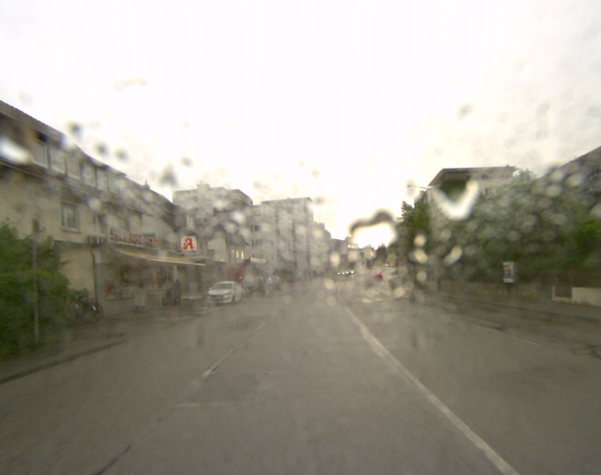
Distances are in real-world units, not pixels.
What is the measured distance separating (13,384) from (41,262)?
5.56 meters

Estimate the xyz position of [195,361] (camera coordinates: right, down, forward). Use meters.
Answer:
(-2.19, 2.62, 8.42)

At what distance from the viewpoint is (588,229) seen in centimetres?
1812

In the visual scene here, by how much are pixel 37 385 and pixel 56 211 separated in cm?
1433

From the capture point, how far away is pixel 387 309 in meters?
19.7

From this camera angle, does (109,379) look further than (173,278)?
No

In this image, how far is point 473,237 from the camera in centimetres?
2570

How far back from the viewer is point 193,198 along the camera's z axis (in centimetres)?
7597

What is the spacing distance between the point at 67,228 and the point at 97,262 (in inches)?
114

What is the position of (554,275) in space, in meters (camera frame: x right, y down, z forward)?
(10.67, 1.64, 17.16)

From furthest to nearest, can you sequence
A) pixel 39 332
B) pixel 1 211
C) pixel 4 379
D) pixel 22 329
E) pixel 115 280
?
pixel 115 280
pixel 1 211
pixel 39 332
pixel 22 329
pixel 4 379

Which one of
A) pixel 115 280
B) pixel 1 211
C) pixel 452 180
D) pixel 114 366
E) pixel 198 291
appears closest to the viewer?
pixel 114 366

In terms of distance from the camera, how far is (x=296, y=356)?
8.72 metres

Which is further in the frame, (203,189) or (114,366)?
(203,189)

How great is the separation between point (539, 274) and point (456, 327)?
881 centimetres

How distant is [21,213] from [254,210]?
2439 inches

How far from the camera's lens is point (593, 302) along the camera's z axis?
573 inches

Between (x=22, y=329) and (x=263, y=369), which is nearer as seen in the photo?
(x=263, y=369)

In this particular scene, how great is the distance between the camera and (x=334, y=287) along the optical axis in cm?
4858

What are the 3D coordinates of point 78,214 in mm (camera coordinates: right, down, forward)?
(-11037, -1060, 20913)

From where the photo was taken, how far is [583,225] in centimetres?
1844

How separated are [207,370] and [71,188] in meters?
15.6

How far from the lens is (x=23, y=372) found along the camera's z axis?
7586 millimetres
